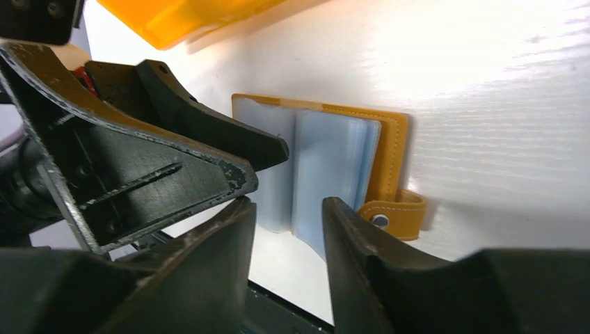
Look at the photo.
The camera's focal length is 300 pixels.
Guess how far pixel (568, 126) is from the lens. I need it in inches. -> Approximately 4.6 in
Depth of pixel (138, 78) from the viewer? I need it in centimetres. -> Approximately 20.7 cm
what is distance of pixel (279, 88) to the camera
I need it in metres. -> Approximately 0.230 m
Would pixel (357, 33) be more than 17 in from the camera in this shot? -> No
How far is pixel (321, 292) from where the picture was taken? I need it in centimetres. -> Approximately 23.6 cm
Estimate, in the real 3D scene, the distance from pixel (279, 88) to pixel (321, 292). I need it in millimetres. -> Approximately 163 mm
